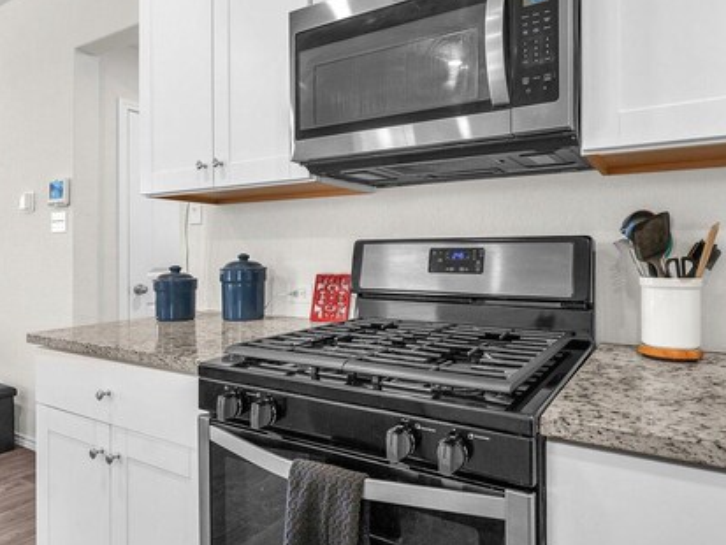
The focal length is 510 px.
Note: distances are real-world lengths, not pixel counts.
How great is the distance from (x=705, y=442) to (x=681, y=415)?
4.1 inches

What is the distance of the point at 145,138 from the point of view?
205cm

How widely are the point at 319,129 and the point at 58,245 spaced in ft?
7.97

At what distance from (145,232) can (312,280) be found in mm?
2018

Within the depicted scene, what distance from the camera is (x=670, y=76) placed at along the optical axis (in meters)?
0.97

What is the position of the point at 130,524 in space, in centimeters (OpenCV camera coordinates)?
(-62, 70, 151)

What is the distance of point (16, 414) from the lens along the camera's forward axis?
3580 mm

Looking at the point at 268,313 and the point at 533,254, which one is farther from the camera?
the point at 268,313

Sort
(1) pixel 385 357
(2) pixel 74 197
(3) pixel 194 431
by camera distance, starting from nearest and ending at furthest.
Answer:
(1) pixel 385 357 → (3) pixel 194 431 → (2) pixel 74 197

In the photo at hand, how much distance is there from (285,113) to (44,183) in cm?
238

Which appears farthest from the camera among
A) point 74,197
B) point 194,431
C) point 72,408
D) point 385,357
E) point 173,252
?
point 173,252

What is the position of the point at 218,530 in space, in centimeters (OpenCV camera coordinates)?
(-33, 61, 126)

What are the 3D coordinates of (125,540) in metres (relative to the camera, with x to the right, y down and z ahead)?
(-0.65, 0.75, 1.53)

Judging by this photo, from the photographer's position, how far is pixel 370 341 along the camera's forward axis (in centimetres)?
126

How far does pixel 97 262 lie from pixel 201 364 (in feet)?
7.60

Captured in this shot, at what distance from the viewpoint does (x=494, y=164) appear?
1.38 metres

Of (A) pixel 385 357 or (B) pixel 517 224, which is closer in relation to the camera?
(A) pixel 385 357

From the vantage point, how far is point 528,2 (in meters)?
1.09

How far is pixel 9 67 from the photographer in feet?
11.9

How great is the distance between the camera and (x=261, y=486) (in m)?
1.16

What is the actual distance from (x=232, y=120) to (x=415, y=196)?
0.66 metres

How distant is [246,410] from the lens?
1167mm

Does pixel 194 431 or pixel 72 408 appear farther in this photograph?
pixel 72 408
